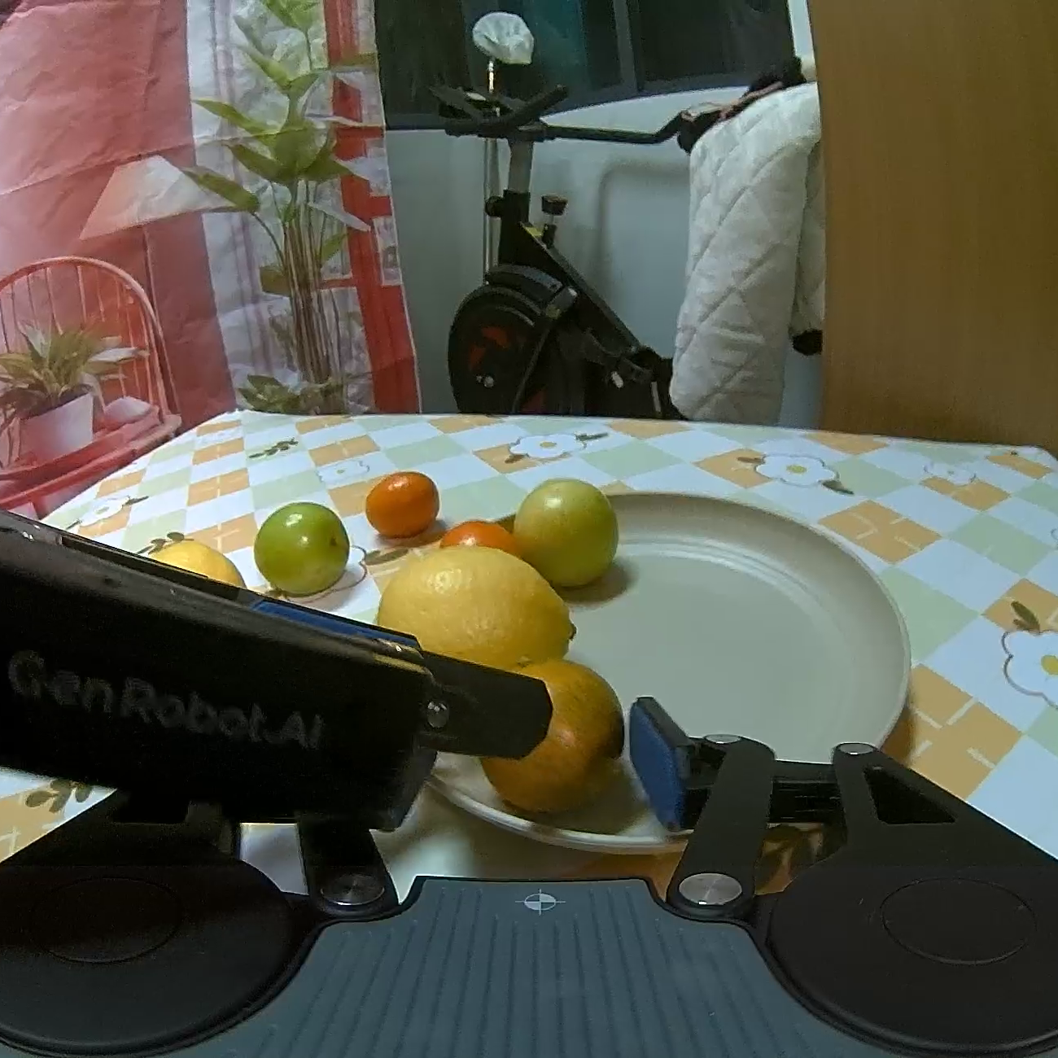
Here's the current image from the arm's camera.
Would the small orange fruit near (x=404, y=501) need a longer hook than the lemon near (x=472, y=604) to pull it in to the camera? yes
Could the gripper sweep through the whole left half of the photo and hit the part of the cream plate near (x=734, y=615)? no
